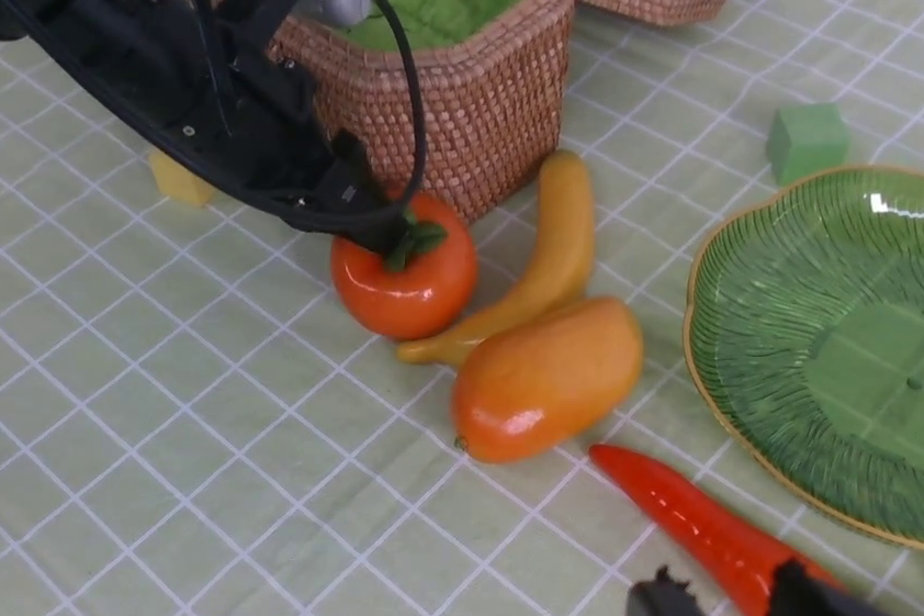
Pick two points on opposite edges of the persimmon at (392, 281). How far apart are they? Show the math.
True size ≈ 8.0 cm
Edge pixels: (344, 307), (471, 239)
Size in the image = √((471 − 344)² + (307 − 239)²) = 144 px
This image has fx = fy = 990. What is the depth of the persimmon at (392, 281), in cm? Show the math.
Depth = focal length × true size / size in the image = 990 × 8.0 / 144 = 55.0 cm
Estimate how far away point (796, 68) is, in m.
0.690
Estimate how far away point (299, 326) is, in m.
0.606
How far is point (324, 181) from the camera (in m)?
0.486
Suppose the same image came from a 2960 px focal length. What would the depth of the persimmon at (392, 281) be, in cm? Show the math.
Depth = focal length × true size / size in the image = 2960 × 8.0 / 144 = 164.4 cm
